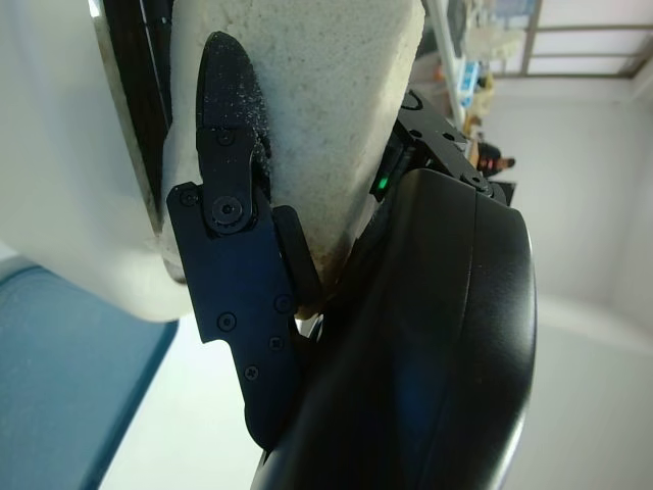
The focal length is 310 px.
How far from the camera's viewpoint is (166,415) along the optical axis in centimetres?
36.3

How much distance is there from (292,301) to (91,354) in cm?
29.0

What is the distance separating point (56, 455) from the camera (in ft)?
0.856

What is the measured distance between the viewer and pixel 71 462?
0.896 ft

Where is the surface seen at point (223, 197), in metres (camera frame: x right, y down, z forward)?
(-0.023, -0.011, 0.077)

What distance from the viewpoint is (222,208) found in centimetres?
7.7

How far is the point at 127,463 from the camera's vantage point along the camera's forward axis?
0.324 meters

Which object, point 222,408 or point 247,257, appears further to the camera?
point 222,408

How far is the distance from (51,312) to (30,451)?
120 millimetres

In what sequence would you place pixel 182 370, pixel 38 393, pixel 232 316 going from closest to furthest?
pixel 232 316 → pixel 38 393 → pixel 182 370

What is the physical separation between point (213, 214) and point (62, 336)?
0.874 feet

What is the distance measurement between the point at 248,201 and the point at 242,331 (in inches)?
1.27

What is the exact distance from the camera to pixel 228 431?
0.484 metres

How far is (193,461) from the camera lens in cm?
42.3

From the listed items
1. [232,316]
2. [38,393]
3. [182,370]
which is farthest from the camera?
[182,370]

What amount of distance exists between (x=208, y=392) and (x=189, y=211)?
0.422m

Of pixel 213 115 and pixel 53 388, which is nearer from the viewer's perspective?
pixel 213 115

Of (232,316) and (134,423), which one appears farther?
(134,423)

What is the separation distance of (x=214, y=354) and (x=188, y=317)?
8.4 centimetres

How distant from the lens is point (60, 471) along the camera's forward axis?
10.43 inches

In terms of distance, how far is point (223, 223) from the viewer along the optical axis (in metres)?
0.077

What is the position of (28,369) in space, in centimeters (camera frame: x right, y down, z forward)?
(-22.4, 9.9, 23.2)

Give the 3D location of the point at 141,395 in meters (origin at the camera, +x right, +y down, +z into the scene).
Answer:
(-0.188, 0.164, 0.326)
